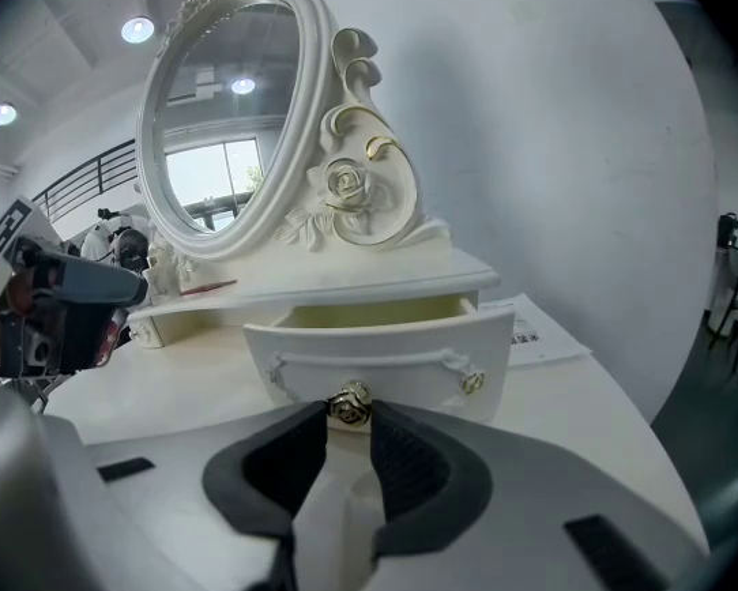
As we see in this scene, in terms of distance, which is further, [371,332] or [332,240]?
[332,240]

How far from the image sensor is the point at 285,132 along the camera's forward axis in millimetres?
221

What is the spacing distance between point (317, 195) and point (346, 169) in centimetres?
5.6

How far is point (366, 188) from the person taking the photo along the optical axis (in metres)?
0.23

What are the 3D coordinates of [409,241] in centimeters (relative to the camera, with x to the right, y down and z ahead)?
(5.1, -6.8, 25.4)

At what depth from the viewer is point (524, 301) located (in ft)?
0.86

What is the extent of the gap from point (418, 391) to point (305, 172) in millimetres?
285

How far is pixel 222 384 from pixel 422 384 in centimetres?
22.3

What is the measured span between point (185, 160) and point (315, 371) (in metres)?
4.39

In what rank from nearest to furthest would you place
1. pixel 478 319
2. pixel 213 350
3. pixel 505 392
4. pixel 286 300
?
1. pixel 478 319
2. pixel 505 392
3. pixel 286 300
4. pixel 213 350

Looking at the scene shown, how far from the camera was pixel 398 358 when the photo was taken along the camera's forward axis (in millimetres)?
105

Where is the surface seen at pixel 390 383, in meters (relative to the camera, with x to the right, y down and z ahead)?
(0.012, 0.049, 0.110)

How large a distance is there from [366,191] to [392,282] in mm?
145

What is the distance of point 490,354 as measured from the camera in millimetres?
107

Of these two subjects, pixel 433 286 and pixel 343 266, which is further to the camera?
pixel 343 266

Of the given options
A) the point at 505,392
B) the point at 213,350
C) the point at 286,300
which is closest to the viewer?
the point at 505,392

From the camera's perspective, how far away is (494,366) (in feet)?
0.36

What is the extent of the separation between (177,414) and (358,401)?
21.2cm

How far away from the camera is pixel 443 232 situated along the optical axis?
0.804ft

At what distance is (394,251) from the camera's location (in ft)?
0.85

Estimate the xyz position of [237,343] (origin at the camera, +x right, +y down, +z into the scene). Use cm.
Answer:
(-21.2, 7.8, 28.8)

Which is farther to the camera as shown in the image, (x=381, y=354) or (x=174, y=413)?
(x=174, y=413)

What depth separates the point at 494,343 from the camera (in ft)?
0.35
